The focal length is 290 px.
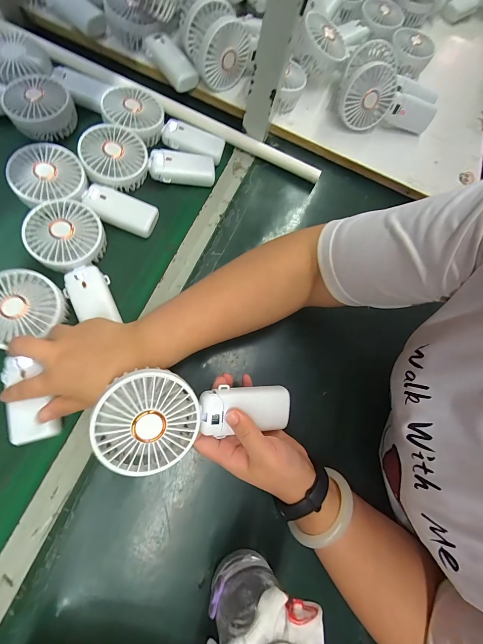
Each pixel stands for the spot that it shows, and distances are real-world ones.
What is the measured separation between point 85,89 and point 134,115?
9.7cm

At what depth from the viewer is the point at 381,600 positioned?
267 millimetres

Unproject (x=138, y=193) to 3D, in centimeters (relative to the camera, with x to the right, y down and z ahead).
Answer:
(-15.3, -19.2, 43.5)

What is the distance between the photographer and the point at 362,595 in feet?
0.905

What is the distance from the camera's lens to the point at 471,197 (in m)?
0.221

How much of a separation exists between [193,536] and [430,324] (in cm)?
32.2

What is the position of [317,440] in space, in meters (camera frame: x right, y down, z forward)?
(0.094, 0.147, 0.363)

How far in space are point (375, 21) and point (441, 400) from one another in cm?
75.6

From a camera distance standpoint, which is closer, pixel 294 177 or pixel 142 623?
pixel 142 623

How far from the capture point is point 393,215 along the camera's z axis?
262mm

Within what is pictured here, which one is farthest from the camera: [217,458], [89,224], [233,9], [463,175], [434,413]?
[463,175]

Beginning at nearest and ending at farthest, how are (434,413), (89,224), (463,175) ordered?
(434,413)
(89,224)
(463,175)

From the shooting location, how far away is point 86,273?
35.6 centimetres

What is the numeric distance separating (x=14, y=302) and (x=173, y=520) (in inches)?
11.41

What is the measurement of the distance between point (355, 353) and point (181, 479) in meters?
0.255

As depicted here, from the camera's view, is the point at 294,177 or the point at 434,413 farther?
the point at 294,177

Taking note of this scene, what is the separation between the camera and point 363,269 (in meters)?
0.278

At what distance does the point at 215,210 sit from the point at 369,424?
0.365 m

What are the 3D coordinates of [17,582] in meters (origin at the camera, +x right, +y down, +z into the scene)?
(-0.209, 0.243, 0.272)

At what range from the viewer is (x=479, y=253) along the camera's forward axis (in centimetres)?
21.5

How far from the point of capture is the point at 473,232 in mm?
214

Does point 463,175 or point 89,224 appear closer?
point 89,224

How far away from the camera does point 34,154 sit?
0.373 metres
